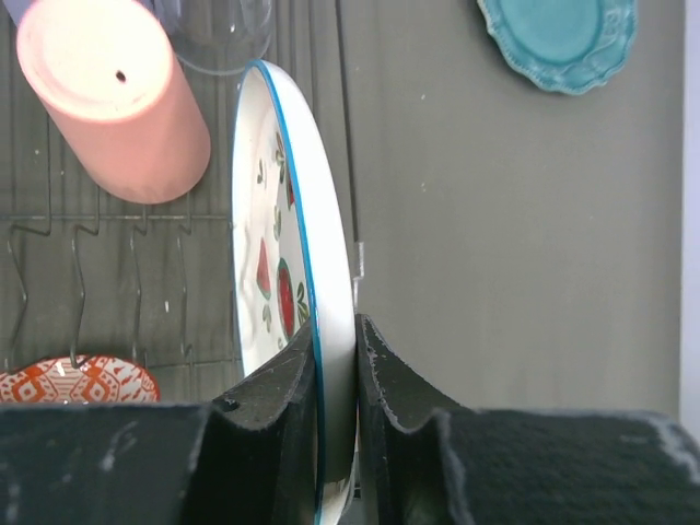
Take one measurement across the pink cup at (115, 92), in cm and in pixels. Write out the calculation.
Real size ≈ 6.6 cm
Edges: (60, 129), (174, 55)
Apparent size = sqrt((174 - 60)^2 + (129 - 55)^2) = 136 px
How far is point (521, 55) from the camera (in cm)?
41.8
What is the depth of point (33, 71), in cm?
17.8
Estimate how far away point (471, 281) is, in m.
0.412
